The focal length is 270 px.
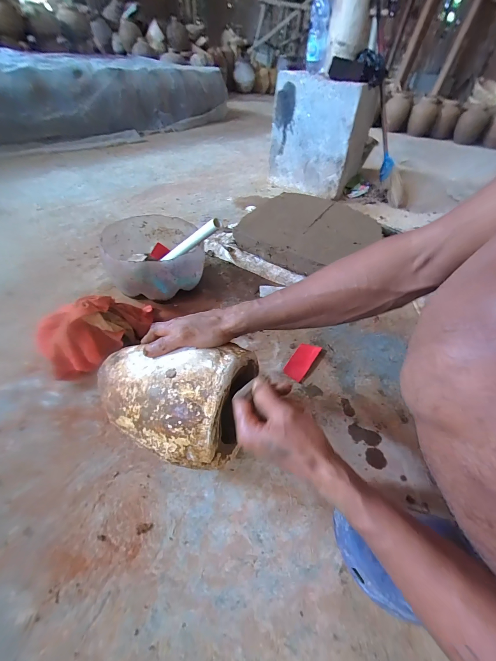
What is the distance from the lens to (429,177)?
1577 mm

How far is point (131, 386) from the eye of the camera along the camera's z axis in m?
0.363

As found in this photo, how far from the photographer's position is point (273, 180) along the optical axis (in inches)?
51.02

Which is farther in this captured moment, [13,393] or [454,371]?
[13,393]

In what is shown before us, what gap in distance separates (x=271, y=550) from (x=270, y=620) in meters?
0.064

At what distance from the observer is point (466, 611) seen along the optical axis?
203mm

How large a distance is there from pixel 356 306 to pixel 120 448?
16.36 inches

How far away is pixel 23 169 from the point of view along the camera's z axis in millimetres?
1202

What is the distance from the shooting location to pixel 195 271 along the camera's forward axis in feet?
2.156

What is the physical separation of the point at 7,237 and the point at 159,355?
81.6cm

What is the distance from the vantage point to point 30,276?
0.719 metres

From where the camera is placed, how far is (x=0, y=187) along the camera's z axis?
98.2 cm

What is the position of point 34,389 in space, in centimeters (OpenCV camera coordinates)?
(-38.8, 10.7, 49.8)

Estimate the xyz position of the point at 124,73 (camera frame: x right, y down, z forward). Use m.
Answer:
(-0.732, -1.519, 1.621)

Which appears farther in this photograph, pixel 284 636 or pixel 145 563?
pixel 145 563

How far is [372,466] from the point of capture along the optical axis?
0.447 metres

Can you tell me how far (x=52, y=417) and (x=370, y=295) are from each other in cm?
53.4

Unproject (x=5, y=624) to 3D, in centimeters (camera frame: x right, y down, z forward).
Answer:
(-27.0, 32.9, 30.6)

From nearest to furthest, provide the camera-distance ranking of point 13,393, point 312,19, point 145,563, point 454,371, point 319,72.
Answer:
1. point 454,371
2. point 145,563
3. point 13,393
4. point 312,19
5. point 319,72

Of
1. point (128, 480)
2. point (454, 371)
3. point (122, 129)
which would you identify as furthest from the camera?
point (122, 129)

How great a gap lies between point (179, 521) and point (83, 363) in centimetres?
28.8

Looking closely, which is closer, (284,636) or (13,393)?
(284,636)

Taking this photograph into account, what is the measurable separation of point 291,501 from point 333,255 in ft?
2.012
